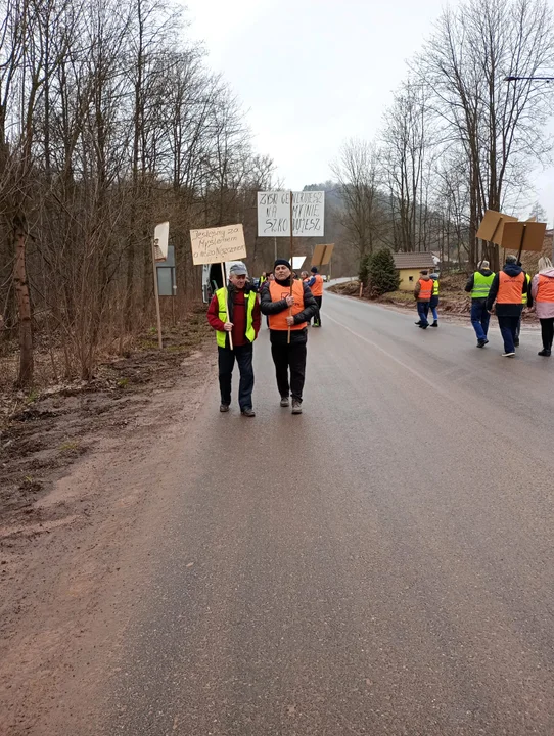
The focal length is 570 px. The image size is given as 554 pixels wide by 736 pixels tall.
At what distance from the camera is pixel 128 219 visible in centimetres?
1457

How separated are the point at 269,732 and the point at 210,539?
1650 millimetres

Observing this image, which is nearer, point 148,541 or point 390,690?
point 390,690

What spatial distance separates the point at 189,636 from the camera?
268cm

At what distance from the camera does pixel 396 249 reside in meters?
57.7

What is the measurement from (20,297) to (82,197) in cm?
212

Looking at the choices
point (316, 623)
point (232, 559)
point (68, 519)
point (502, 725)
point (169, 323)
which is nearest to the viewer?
point (502, 725)

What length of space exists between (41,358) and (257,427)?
6.67 meters

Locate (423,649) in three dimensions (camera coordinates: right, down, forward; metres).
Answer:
(0.65, 1.25, 2.51)

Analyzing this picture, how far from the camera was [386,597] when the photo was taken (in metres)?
2.94

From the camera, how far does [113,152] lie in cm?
1145

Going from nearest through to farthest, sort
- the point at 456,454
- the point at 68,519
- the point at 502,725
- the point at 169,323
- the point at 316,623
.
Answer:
the point at 502,725 → the point at 316,623 → the point at 68,519 → the point at 456,454 → the point at 169,323

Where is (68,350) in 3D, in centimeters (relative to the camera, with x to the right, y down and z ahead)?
(-356, -31, 970)

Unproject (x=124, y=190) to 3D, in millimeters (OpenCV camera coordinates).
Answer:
(-3016, -3500, 11203)

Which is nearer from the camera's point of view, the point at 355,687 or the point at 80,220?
the point at 355,687

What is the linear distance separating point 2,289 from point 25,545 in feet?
26.3

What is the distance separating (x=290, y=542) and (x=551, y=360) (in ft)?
26.7

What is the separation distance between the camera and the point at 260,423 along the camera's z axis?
6.64 meters

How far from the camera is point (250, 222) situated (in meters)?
39.6

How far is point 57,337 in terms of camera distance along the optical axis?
10.4m

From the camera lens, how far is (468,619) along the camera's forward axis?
271cm

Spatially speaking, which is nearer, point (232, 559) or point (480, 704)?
point (480, 704)

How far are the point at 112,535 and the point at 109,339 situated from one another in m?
9.08
